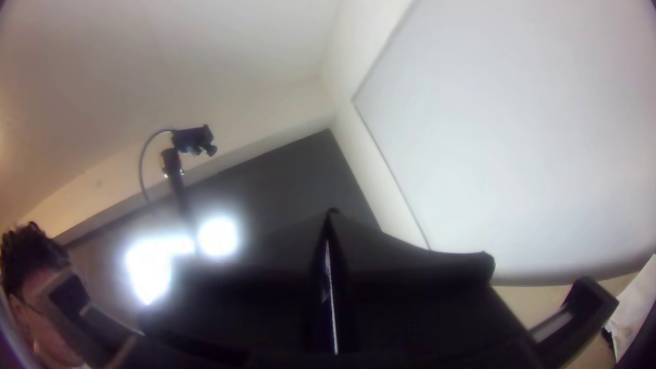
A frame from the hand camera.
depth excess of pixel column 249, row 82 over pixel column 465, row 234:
0.29 m.
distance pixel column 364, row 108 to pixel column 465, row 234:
0.97 m.
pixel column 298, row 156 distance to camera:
1.96 m.
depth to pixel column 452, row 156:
0.98 m.
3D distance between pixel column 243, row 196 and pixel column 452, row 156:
1.50 m.
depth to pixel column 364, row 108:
1.44 m.
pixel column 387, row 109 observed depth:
1.26 m.
